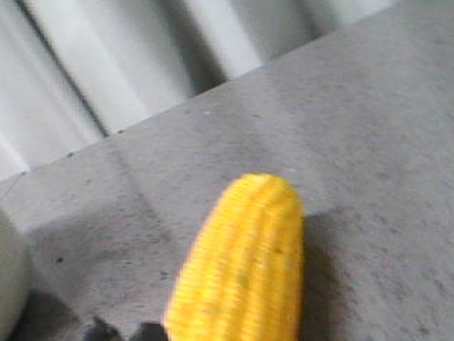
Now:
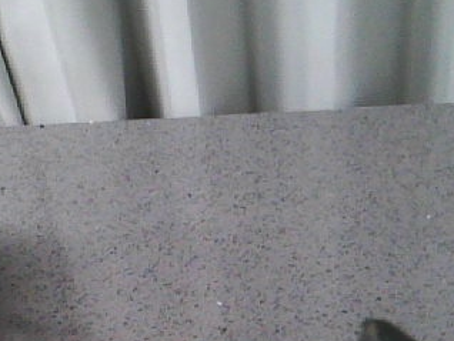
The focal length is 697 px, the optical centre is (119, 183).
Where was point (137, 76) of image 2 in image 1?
[195, 57]
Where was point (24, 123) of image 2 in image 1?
[105, 135]
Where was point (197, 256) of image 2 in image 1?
[268, 149]
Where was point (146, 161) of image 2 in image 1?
[214, 112]
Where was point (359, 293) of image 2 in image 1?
[434, 107]
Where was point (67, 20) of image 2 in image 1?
[110, 20]
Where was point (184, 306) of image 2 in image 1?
hidden
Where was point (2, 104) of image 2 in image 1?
[80, 124]
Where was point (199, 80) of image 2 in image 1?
[249, 31]
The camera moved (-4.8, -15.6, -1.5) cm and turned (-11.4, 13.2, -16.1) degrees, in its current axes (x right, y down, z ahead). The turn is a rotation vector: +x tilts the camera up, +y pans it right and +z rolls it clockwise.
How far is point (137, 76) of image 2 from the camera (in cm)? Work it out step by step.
Match in image 1: (195, 57)
Lens distortion: small
Without the rotation = (195, 57) rotated by (11.4, -13.2, 16.1) degrees = (89, -86)
Parallax in y = -86 − 76 = -162 px
Pixels from centre = -86 − 183 = -269 px
Depth = (focal length × move down − pixels from centre × move ahead) / parallax = (697 × (-15.6) − (-269) × (-1.5)) / (-162) = (-10873.2 − 403.5) / (-162) = -11276.7 / (-162) = 69.6 cm
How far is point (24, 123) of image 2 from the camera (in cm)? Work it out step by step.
Match in image 1: (105, 135)
Lens distortion: small
Without the rotation = (105, 135) rotated by (11.4, -13.2, 16.1) degrees = (-26, -36)
Parallax in y = -36 − 123 = -159 px
Pixels from centre = -36 − 183 = -219 px
Depth = (focal length × move down − pixels from centre × move ahead) / parallax = (697 × (-15.6) − (-219) × (-1.5)) / (-159) = (-10873.2 − 328.5) / (-159) = -11201.7 / (-159) = 70.5 cm
